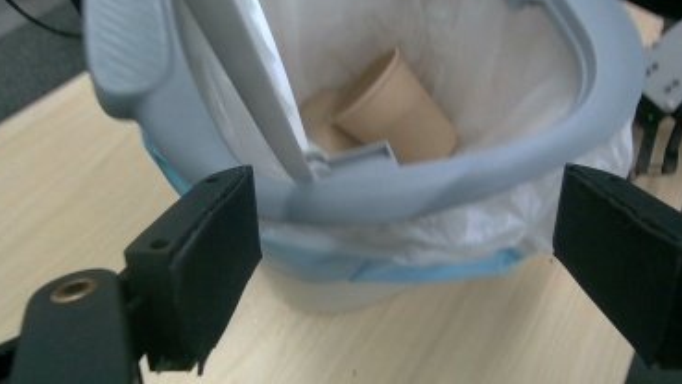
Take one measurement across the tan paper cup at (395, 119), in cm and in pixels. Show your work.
Physical span ~ 6.1 cm
Endpoints: (364, 142), (428, 96)
Span in the image = sqrt((428 - 364)**2 + (142 - 96)**2) = 79 px
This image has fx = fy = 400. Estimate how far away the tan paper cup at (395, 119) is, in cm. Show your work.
Distance from the camera = focal length * physical span / span in the image = 400 * 6.1 / 79 = 30.9 cm
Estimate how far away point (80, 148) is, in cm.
39.5
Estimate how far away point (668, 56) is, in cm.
33.5
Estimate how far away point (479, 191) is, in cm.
12.9
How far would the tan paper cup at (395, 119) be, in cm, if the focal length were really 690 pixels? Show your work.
Distance from the camera = focal length * physical span / span in the image = 690 * 6.1 / 79 = 53.3 cm
